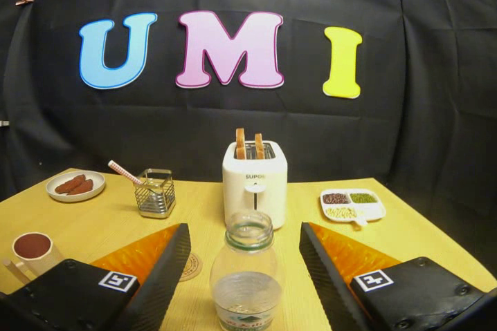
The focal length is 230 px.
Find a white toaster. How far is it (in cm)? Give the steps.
Location: (256, 176)
Edge pixels: (223, 184), (286, 184)
Apparent size = 286 − 223 = 63 px
Real size ≈ 10.9 cm
Distance from the camera = focal length × real size ÷ apparent size = 230 × 10.9 ÷ 63 = 39.8 cm
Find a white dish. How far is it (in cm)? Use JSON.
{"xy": [369, 211], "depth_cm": 42.3}
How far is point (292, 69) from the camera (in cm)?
67.1
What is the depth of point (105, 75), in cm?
63.6
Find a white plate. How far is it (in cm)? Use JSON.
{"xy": [62, 178], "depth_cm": 53.5}
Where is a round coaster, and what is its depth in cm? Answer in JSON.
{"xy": [194, 262], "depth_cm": 28.1}
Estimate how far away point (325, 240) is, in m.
0.113
